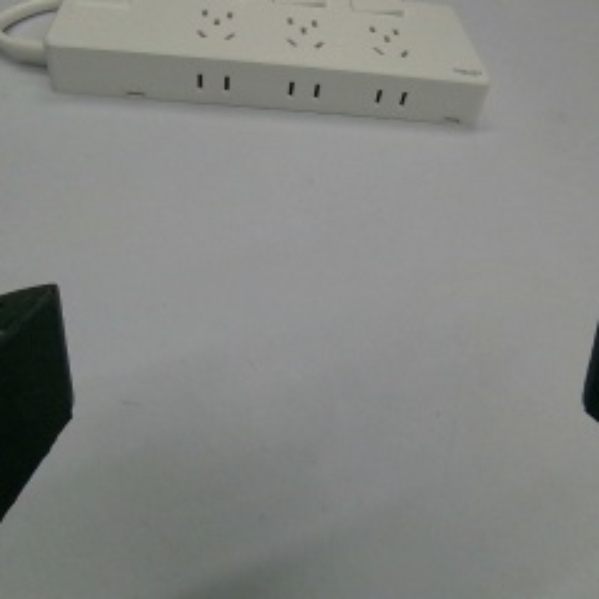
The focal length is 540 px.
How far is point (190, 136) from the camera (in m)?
0.248
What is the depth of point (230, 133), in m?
0.252
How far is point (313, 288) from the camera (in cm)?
19.9
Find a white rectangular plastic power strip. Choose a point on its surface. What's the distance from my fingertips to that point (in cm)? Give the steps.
Where the fingertips would meet: at (340, 309), depth ~ 11.2 cm
White rectangular plastic power strip: at (348, 56), depth ~ 26.4 cm
Forward = object depth - fingertip depth = 26.4 - 11.2 = 15.2 cm
Right of the fingertips ~ 1.7 cm
Down from the fingertips ~ -12.1 cm
Distance = sqrt(forward**2 + right**2 + down**2) = sqrt(15.2**2 + 1.7**2 + (-12.1)**2) = 19.5 cm
